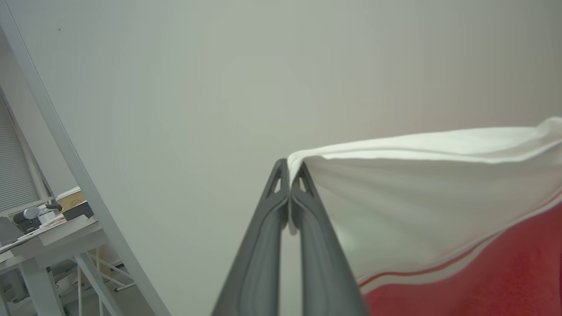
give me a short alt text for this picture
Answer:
a grey gripper holding up the edge of a red and white cloth against a pale background.
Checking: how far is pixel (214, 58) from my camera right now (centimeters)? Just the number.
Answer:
29.2
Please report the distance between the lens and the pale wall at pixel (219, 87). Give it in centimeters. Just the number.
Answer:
30.1
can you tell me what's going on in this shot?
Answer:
a grey gripper is pinching the edge of a piece of white and red fabric in front of a plain pale surface. off to the left there's a cluttered table with some items on it, and part of what looks like a window blind behind it.
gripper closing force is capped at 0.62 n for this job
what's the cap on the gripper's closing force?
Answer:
it's capped at 0.62 n.
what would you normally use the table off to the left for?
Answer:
it's normally used for putting things on or working at.
